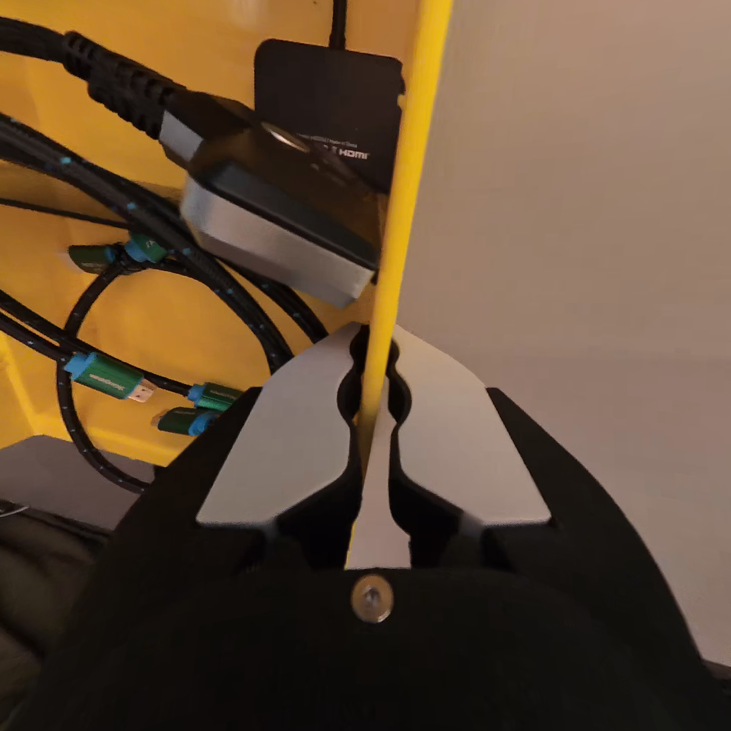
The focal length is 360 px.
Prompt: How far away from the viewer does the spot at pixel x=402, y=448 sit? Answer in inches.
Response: Approx. 3.1 in.

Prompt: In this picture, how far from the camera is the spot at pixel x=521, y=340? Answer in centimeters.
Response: Approx. 18.4 cm.

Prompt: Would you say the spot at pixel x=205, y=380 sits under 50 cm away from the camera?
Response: Yep.

